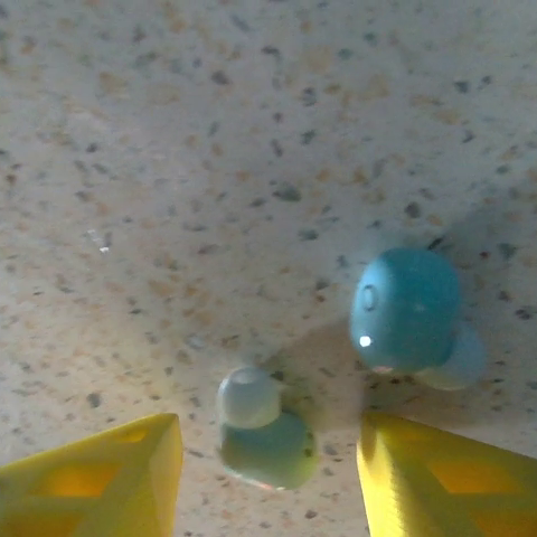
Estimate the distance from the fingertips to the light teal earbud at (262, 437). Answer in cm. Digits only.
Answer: 0.3
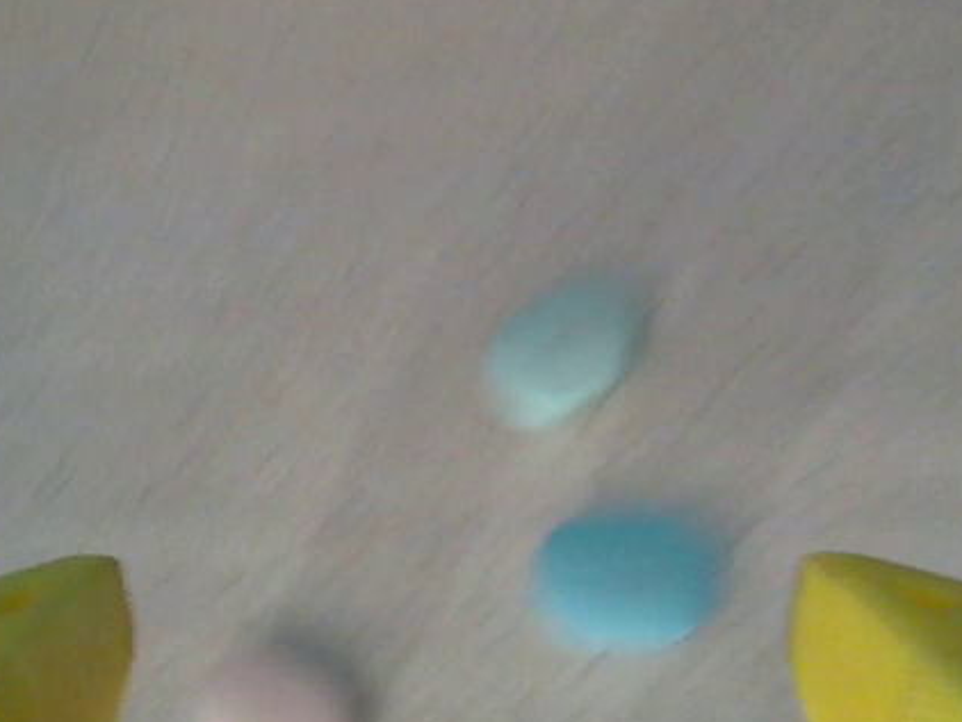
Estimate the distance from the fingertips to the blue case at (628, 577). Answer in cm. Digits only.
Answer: 21.0
